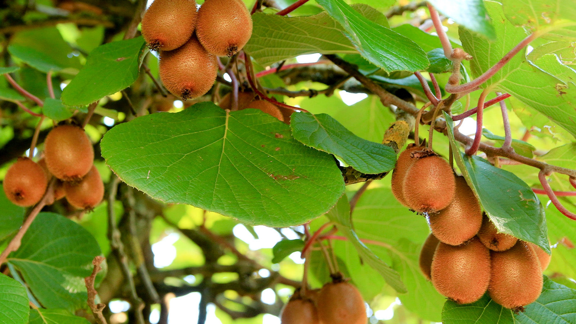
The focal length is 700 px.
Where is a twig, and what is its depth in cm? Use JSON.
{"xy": [478, 124], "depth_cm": 64.1}
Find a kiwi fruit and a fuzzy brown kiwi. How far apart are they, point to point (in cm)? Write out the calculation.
Kiwi fruit: pixel (458, 216), depth ≈ 60.7 cm
Fuzzy brown kiwi: pixel (515, 277), depth ≈ 61.7 cm
Difference across the image ≈ 7.6 cm
Depth difference = 61.7 - 60.7 = 1.0 cm
Straight-line distance = √(difference across the image² + depth difference²) = √(7.6² + 1.0²) = 7.7 cm
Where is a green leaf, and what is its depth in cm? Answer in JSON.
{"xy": [224, 165], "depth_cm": 62.3}
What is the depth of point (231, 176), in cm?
61.3
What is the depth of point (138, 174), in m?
0.597
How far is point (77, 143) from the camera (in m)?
0.761
